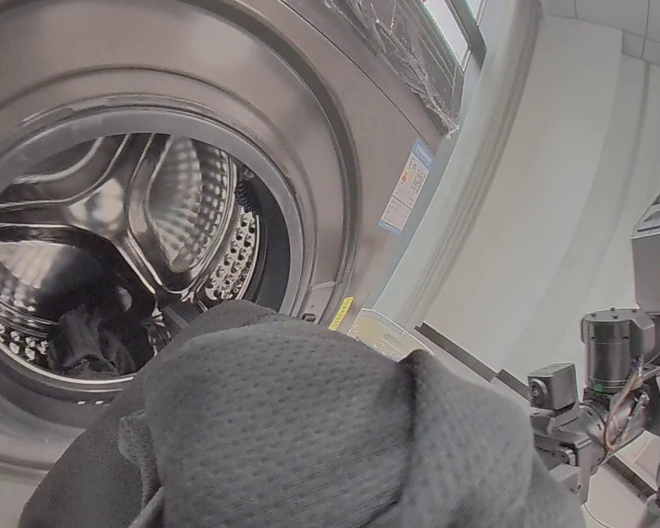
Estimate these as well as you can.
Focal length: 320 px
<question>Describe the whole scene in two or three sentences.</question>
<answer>A front-loading washing machine stands open, with a dark piece of fabric lying inside its shiny metal drum. A large dark grey textured cloth fills the foreground in front of the machine. On the right, part of a black robotic arm with visible wiring can be seen near a pale wall or curtain.</answer>
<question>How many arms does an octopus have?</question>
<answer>Eight arms</answer>
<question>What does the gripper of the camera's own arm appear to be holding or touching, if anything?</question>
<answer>It appears to be holding a dark grey textured cloth, though the gripper itself is hidden from view.</answer>
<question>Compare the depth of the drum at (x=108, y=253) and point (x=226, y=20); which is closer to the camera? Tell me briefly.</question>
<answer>Point (x=226, y=20), it seems.</answer>
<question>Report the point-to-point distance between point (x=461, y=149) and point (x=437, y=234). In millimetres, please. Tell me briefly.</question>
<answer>About 540 mm.</answer>
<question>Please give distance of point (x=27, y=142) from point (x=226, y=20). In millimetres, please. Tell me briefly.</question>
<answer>Best guess: 140 mm.</answer>
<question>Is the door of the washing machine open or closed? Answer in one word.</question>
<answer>Open</answer>
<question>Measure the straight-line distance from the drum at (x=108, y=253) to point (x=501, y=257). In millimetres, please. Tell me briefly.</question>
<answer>About 2472 mm.</answer>
